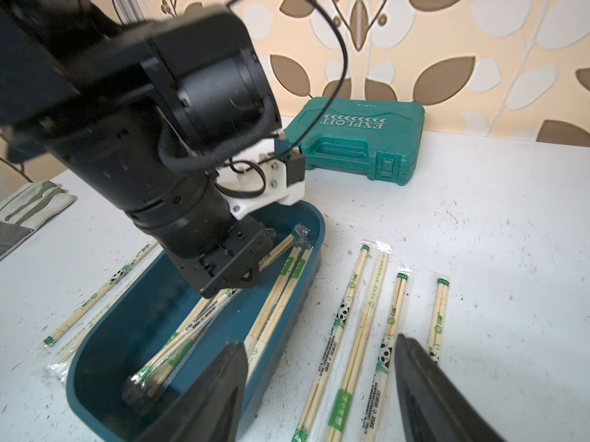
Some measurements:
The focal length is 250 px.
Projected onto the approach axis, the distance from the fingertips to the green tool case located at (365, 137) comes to 374 mm.
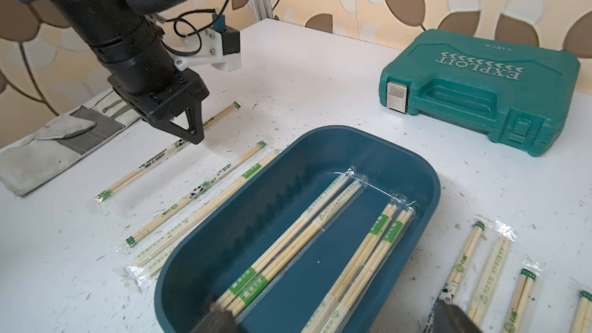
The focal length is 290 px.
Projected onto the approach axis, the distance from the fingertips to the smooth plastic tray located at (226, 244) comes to 163 mm.
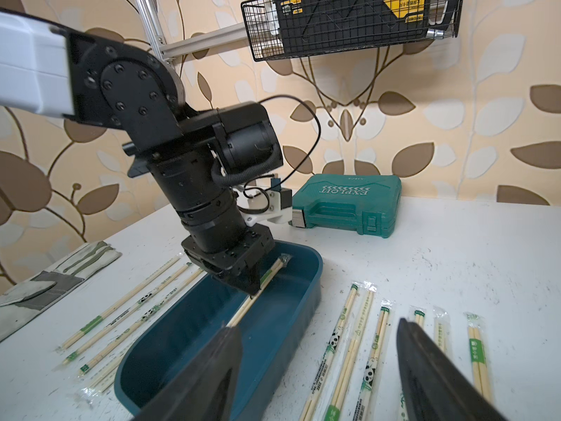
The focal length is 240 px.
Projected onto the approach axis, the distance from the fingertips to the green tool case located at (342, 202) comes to 399 mm.
